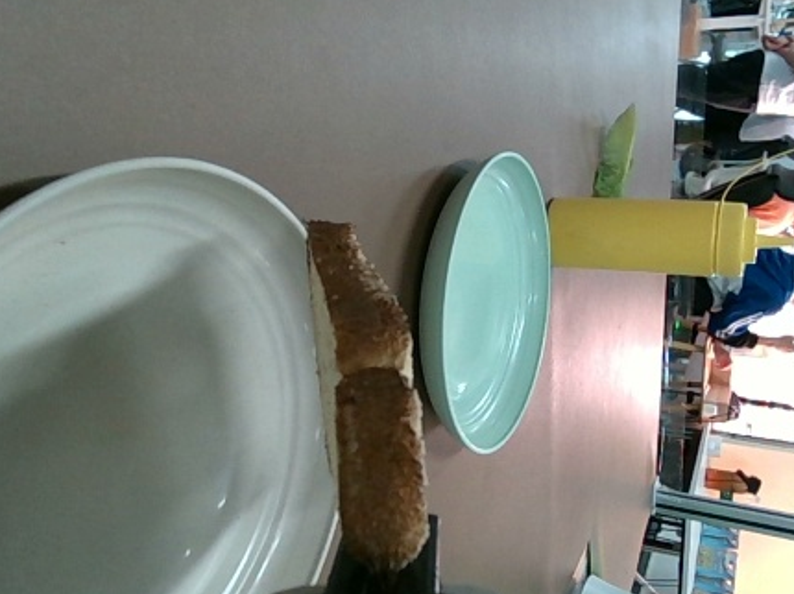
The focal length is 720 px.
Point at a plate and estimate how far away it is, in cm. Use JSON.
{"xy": [488, 268], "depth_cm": 51.1}
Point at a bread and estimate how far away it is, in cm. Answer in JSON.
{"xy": [372, 412], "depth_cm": 13.7}
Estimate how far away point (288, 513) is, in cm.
29.3
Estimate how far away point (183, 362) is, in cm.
24.1
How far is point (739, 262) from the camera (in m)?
0.57
